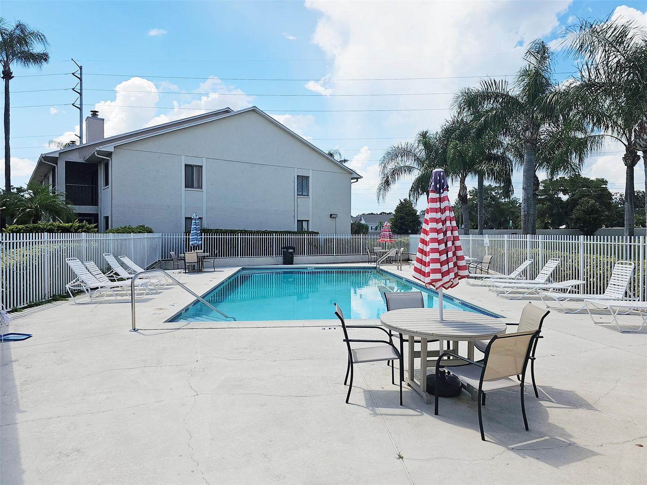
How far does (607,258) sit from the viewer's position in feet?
32.7

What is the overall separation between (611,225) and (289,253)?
4673 centimetres

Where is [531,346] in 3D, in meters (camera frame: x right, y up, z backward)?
(1.80, -0.90, -3.39)

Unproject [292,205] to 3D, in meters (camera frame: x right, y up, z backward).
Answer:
(-1.93, 2.36, -24.66)

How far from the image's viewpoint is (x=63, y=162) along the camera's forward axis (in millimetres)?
20250

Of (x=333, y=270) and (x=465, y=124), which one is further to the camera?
(x=465, y=124)

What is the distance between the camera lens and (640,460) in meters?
2.83

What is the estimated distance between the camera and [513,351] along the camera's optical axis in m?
3.34

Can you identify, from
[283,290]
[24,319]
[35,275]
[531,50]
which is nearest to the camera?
[24,319]

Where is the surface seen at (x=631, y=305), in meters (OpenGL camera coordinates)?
(5.52, -1.13, -6.99)

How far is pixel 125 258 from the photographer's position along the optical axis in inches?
503

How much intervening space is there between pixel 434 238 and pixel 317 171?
2226 centimetres

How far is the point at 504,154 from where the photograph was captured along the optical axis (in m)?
22.8

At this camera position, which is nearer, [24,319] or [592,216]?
[24,319]

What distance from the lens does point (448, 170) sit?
2378 cm

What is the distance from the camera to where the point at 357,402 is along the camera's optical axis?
384cm

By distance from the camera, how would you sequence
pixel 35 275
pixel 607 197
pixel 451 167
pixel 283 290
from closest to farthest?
pixel 35 275
pixel 283 290
pixel 451 167
pixel 607 197

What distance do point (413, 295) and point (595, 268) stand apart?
7.77 m

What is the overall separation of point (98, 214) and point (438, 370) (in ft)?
76.3

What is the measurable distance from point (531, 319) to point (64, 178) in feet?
75.9

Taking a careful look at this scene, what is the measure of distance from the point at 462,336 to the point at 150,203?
19.6 metres

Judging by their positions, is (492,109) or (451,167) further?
(451,167)

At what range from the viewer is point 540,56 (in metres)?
16.8
